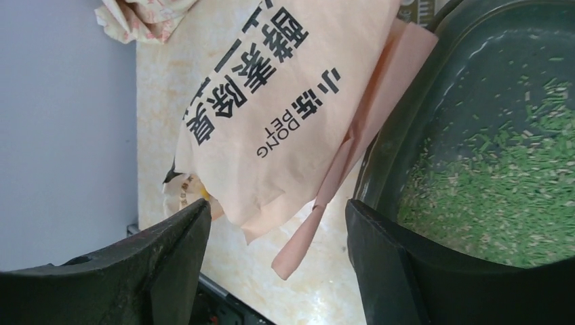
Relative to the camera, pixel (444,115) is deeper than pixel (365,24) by 4.4 inches.
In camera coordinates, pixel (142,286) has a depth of 3.1 inches.
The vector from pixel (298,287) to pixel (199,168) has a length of 11.0 inches.
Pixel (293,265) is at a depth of 7.5 inches.
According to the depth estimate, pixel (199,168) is 7.8 inches from the camera.
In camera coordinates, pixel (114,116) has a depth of 25.1 inches.
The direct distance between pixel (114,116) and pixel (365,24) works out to 25.1 inches.
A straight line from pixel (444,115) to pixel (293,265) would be 7.8 inches long.
